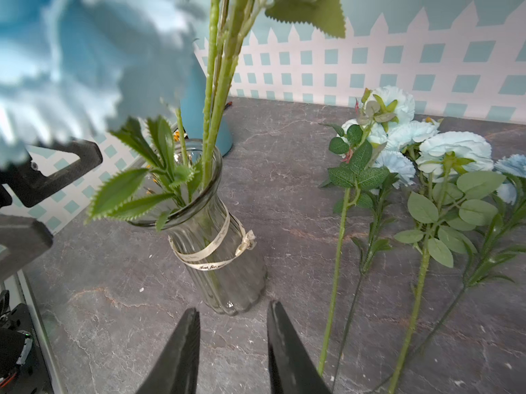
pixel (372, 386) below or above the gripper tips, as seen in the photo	Below.
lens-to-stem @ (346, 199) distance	13.4 in.
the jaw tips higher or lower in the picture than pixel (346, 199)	Lower.
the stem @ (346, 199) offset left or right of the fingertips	Right: 6.8 in.
